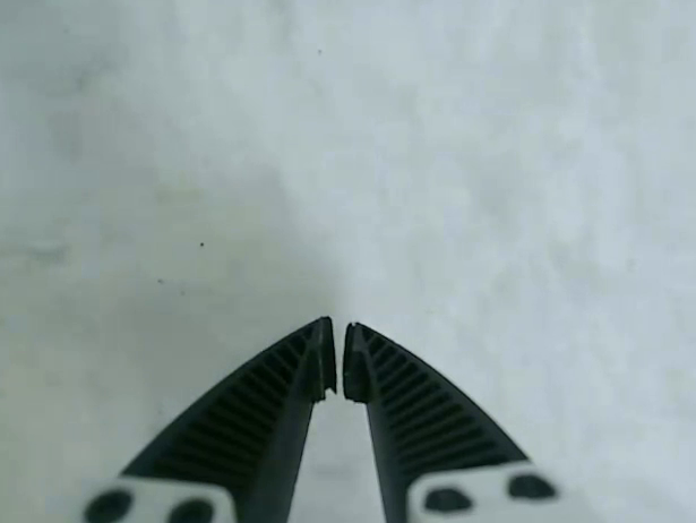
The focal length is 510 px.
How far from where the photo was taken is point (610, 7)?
107 mm

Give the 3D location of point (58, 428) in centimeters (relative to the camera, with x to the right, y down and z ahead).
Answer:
(-8.3, 4.8, 15.1)

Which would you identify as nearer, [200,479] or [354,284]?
[200,479]

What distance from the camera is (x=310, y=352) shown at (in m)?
0.113

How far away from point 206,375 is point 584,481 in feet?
0.356

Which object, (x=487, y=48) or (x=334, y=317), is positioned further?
(x=334, y=317)

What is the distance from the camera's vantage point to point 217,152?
123 millimetres

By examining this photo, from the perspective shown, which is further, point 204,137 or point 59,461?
point 59,461

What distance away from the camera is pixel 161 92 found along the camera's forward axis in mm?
121

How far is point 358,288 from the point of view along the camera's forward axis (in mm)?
130

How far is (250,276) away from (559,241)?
77 mm

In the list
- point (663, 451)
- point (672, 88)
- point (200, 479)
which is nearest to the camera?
point (200, 479)

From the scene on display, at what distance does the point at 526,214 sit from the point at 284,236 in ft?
0.194

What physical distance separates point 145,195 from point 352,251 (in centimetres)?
5.3

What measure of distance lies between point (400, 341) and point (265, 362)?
0.039 meters

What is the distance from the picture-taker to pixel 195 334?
0.138m

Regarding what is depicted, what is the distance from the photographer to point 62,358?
0.143m

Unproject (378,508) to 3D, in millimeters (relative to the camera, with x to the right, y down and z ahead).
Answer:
(9, 72, 149)

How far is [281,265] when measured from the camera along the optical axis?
0.130m

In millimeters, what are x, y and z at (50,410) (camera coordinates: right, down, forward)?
(-85, 42, 149)

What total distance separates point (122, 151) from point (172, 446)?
0.073 metres

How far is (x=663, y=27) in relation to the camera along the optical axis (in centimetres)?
10.7

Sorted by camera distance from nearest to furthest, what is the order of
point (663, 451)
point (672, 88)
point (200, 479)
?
point (200, 479), point (672, 88), point (663, 451)
